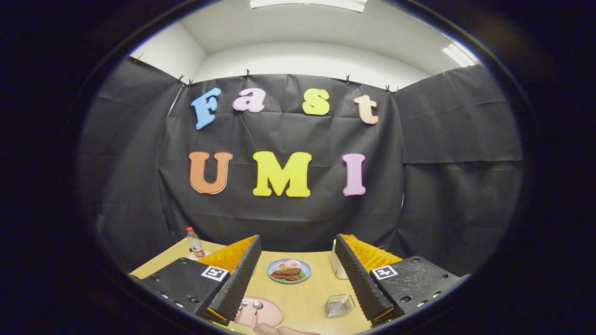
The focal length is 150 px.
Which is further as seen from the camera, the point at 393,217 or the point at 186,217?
the point at 393,217

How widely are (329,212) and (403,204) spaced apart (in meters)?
0.564

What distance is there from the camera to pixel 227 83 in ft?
2.847

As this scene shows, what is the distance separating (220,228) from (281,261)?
46.4cm

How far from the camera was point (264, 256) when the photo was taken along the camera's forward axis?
2.205ft

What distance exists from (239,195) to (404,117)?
135.2 cm

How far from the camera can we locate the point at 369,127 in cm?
98.6

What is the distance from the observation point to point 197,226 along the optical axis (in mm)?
762

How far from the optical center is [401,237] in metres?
0.801

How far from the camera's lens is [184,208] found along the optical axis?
75.6cm

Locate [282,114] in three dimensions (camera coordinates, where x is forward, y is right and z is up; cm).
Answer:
(90.8, -12.9, 41.5)

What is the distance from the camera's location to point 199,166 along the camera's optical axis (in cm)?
80.3

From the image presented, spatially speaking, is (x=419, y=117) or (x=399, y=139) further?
(x=399, y=139)

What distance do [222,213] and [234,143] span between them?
513 millimetres

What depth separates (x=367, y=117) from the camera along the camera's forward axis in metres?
0.988

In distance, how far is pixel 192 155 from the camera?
2.620 feet

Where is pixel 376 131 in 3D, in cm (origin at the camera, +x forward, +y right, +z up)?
(96.6, 54.1, 32.3)

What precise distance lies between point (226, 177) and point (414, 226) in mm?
1267

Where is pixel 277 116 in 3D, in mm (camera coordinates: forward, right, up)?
(902, -161, 402)

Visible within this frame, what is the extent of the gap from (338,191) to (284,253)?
0.542m

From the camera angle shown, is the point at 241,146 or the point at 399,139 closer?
the point at 241,146
